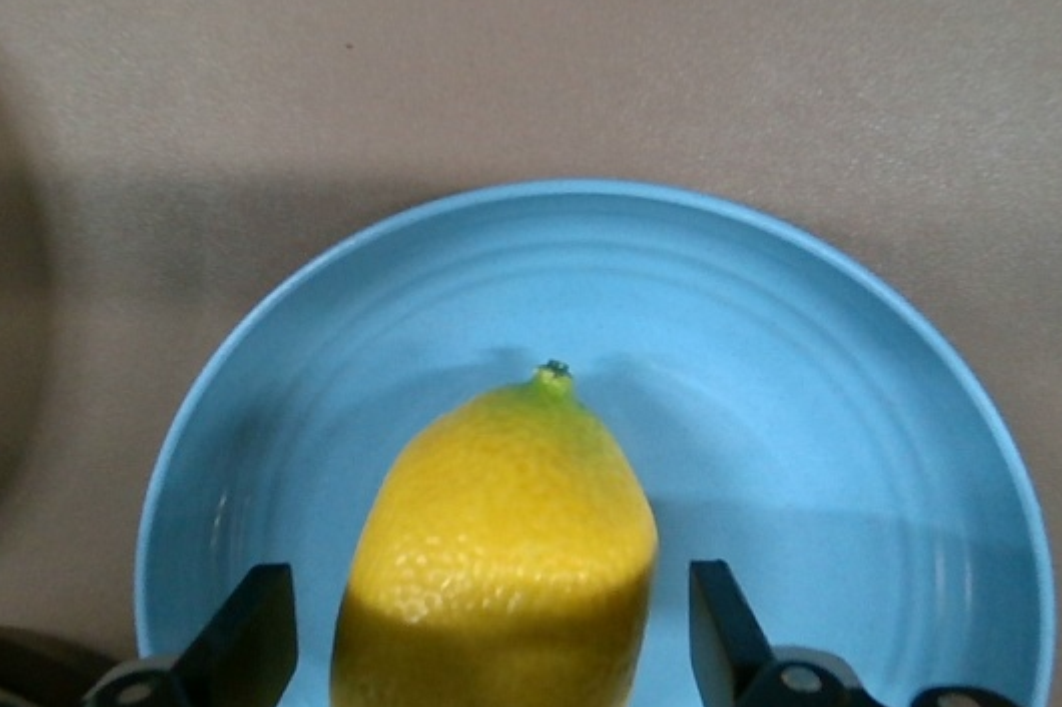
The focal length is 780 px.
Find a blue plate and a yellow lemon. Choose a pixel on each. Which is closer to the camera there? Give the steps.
Blue plate: at (860, 397), depth ≈ 16.8 cm
Yellow lemon: at (497, 577), depth ≈ 12.9 cm
Comparison: 12.9 < 16.8
Answer: yellow lemon
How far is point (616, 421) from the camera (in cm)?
17.8
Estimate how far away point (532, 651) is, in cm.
12.8
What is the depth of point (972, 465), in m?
0.162
